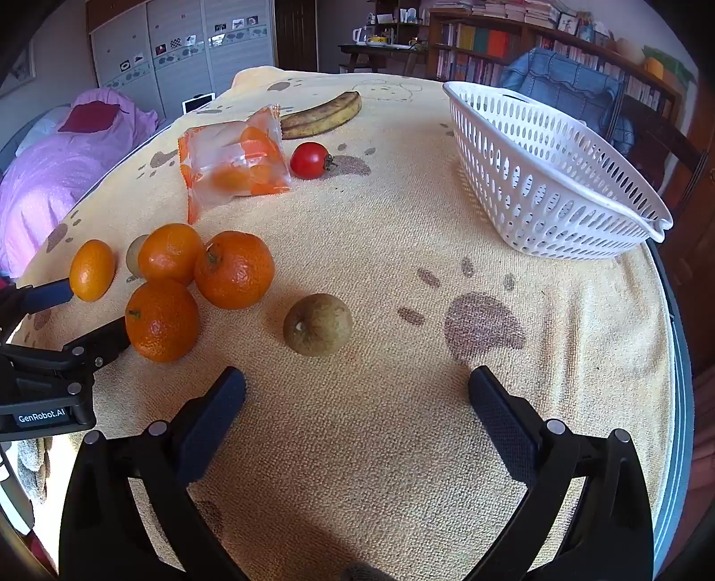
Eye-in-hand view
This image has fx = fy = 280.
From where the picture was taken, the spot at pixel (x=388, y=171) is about 0.20 meters away.
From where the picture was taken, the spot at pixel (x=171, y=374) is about 0.11 meters away.
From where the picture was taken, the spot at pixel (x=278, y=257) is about 0.15 meters away.
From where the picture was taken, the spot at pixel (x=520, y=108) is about 0.17 meters away.
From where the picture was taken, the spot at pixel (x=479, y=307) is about 0.13 meters away.
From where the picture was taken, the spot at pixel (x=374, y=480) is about 0.09 meters away.
